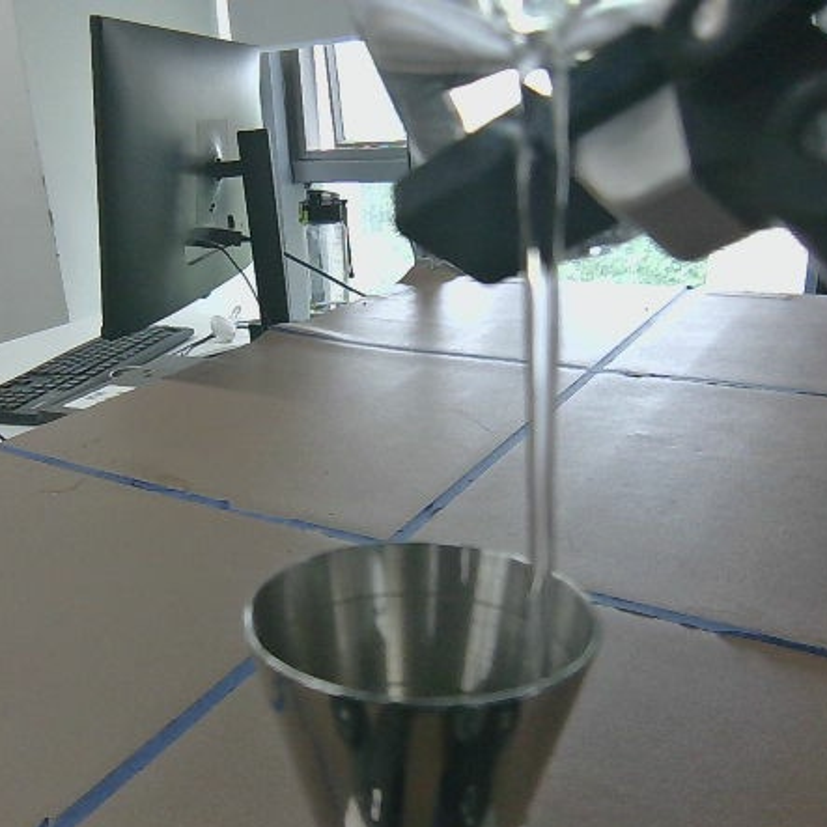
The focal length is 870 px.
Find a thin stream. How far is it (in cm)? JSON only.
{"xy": [547, 372], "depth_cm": 15.5}
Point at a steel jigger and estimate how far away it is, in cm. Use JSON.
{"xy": [417, 708], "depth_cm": 13.9}
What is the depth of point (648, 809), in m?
0.332
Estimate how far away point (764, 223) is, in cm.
9.0
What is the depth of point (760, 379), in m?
0.793
